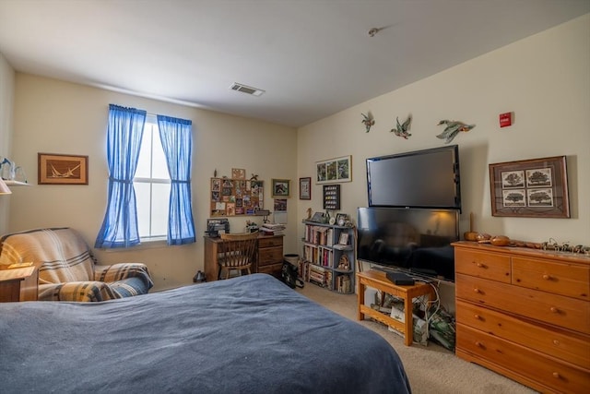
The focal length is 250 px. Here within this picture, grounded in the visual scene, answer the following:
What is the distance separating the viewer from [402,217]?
2.73 metres

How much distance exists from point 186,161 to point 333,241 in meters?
2.45

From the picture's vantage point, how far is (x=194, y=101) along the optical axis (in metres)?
3.49

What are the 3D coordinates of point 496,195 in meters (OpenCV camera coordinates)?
(1.85, -0.02, 2.25)

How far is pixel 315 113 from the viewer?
4.00m

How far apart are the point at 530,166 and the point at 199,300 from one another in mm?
2816

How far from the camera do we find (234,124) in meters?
4.09

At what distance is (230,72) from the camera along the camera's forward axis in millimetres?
2670

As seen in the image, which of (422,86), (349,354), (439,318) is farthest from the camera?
(422,86)

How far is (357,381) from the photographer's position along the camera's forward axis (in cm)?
104

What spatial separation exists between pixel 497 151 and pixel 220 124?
3583 millimetres

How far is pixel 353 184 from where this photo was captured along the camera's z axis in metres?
3.66

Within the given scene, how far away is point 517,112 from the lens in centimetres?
216

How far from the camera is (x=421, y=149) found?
9.34 feet

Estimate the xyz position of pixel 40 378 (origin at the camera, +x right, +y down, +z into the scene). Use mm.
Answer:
(-953, 679, 917)

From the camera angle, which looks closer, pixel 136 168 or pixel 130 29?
pixel 130 29

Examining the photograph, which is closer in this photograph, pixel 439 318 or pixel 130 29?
pixel 130 29

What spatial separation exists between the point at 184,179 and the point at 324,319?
295 cm

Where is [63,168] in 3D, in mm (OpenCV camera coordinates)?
(-2711, -334, 2867)

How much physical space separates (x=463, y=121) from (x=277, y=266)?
3.04 meters

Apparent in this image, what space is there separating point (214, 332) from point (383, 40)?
2.54 m

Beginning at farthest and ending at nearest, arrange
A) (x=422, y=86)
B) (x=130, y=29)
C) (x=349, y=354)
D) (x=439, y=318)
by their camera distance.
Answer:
(x=422, y=86), (x=439, y=318), (x=130, y=29), (x=349, y=354)

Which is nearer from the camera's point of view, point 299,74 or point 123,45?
point 123,45
